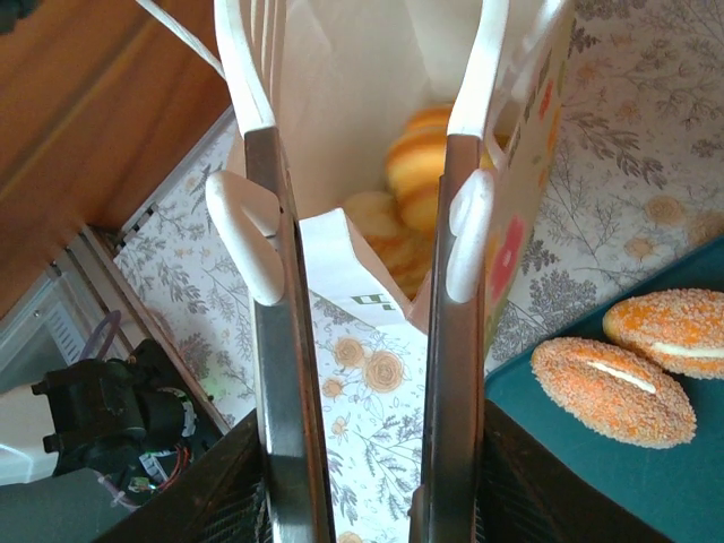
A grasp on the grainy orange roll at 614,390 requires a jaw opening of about 0.06 m.
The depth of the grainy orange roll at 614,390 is 0.30 m.
